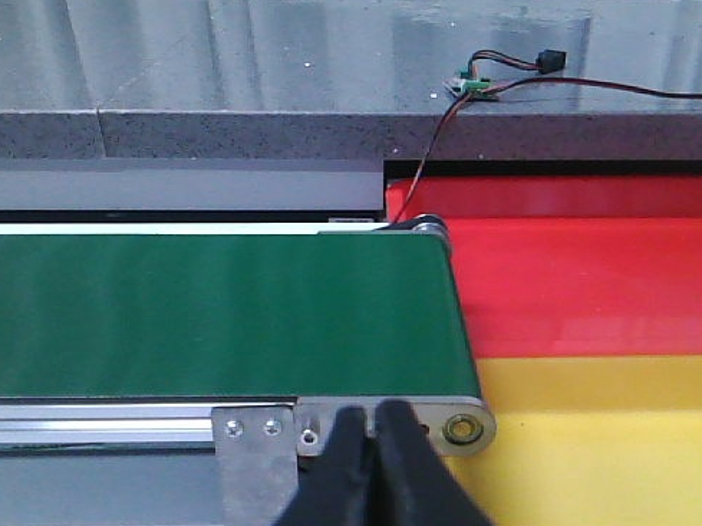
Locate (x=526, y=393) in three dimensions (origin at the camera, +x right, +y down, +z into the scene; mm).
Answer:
(93, 69, 374)

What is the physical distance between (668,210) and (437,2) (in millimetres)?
577

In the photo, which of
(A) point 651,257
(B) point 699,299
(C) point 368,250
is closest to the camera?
(C) point 368,250

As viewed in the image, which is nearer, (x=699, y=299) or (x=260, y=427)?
(x=260, y=427)

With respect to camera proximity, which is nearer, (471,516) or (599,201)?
(471,516)

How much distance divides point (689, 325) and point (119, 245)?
0.355 metres

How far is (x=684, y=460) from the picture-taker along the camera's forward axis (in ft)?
1.124

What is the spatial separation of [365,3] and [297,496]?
1005mm

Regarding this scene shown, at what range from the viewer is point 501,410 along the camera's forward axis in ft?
1.233

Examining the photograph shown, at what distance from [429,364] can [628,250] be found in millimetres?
300

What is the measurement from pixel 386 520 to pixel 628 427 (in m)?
0.313

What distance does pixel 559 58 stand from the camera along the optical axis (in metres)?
0.651

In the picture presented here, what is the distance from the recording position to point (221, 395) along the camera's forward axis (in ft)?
0.947

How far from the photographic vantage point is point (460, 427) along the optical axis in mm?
285

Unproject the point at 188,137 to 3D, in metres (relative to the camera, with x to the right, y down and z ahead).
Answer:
(-0.126, -0.097, 0.554)

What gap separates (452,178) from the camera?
22.79 inches

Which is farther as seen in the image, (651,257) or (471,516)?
(651,257)

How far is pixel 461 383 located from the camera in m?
0.294

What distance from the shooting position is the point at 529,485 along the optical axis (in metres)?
0.332

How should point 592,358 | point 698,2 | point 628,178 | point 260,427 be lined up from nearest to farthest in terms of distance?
1. point 260,427
2. point 592,358
3. point 628,178
4. point 698,2

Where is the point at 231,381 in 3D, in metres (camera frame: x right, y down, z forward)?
(-0.050, 0.049, 0.296)

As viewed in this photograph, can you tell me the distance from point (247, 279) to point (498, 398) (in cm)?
14.8

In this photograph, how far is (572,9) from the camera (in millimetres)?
973
